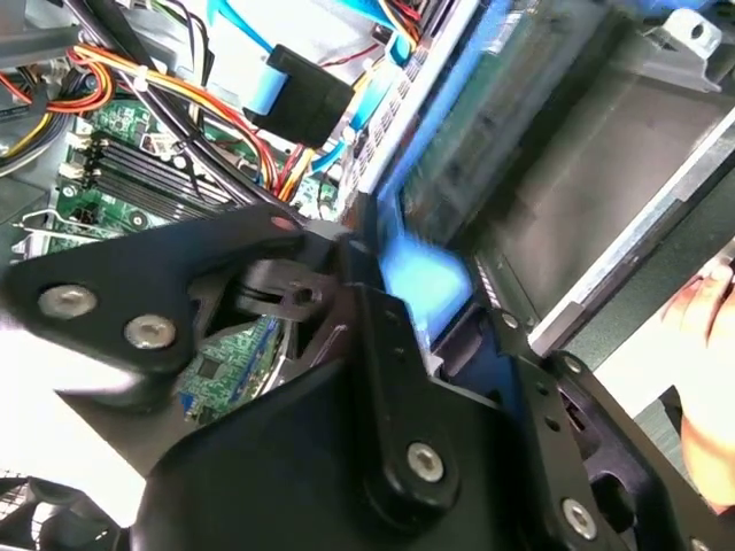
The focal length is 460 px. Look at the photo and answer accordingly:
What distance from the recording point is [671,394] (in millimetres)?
423

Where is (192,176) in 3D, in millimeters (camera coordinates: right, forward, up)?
(-103, 268, 57)

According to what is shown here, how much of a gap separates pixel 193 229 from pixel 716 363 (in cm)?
38.7

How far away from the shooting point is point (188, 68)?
26.8 centimetres

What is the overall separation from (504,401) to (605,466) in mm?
28

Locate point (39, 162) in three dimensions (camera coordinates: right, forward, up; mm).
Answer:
(-209, 288, 71)

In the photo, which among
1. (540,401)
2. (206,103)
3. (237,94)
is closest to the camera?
(540,401)

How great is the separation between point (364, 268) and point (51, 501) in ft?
0.917

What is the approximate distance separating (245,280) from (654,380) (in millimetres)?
434

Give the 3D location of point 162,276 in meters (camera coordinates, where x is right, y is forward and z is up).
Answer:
(-0.035, 0.077, -0.001)

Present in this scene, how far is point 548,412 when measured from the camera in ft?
0.291

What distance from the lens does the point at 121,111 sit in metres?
0.264

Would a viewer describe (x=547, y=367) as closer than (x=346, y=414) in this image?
No

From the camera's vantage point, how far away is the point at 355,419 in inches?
2.90

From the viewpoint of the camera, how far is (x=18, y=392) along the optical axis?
0.061 m

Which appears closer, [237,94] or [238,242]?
[238,242]

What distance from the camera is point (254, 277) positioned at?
107 mm

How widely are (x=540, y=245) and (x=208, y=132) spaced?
0.197 meters

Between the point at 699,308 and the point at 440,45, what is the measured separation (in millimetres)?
316

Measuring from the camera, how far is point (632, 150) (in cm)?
18.4

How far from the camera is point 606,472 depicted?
9.7 centimetres

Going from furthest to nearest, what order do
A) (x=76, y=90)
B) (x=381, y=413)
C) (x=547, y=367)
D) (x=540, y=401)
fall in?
(x=76, y=90)
(x=547, y=367)
(x=540, y=401)
(x=381, y=413)

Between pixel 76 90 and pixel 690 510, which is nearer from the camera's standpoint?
pixel 690 510
